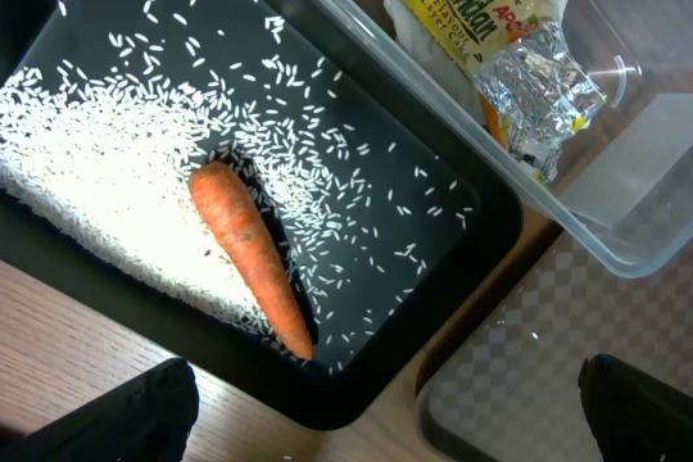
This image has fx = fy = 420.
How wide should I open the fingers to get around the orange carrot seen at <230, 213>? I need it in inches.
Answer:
My estimate is 0.9 inches.
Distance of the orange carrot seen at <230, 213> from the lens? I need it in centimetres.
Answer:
22.1 centimetres, roughly.
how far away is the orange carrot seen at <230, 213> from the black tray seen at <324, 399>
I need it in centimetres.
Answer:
The distance is about 14.4 centimetres.
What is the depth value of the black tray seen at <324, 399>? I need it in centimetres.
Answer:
28.3 centimetres.
